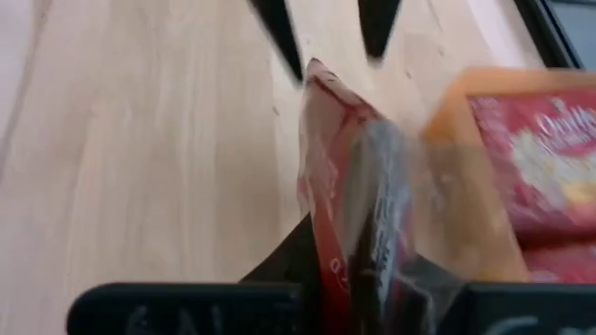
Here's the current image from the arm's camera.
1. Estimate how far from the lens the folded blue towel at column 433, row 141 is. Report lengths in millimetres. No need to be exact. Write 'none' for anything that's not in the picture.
none
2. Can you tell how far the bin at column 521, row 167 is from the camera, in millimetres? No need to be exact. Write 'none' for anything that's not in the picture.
207
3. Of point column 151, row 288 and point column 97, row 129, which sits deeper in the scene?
point column 97, row 129
